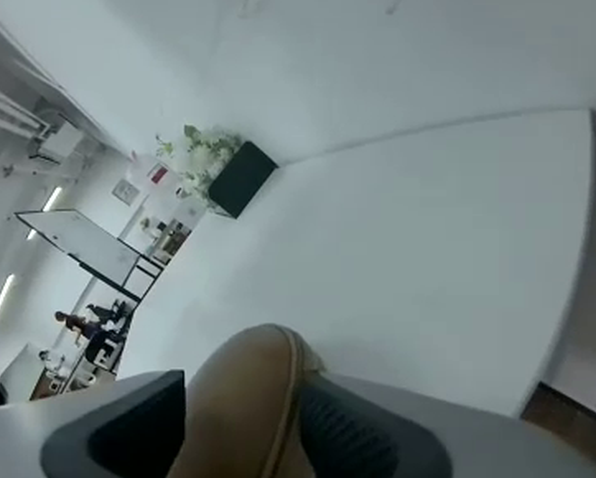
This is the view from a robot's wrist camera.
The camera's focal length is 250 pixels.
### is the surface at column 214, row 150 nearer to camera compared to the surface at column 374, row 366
no

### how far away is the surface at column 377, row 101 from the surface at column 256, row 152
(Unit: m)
0.313

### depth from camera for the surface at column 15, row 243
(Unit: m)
3.272

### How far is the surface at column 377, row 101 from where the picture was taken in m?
0.216

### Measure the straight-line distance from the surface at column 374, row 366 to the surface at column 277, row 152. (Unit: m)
0.407

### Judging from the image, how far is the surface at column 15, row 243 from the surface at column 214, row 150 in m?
6.488

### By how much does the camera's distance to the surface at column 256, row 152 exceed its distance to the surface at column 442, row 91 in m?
0.316

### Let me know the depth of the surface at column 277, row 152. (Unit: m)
0.453

